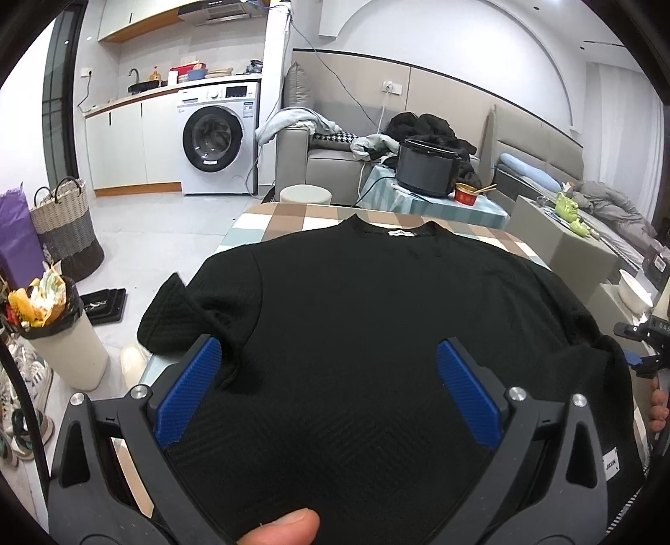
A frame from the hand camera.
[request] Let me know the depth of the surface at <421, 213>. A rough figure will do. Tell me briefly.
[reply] 110 centimetres or so.
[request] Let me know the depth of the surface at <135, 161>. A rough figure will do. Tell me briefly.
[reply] 209 centimetres or so.
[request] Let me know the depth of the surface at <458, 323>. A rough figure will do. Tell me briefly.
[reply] 31 centimetres or so.
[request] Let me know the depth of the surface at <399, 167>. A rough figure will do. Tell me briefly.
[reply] 122 centimetres or so.
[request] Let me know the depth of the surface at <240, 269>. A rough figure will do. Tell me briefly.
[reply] 39 centimetres or so.
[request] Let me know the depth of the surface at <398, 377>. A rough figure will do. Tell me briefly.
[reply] 24 centimetres or so.
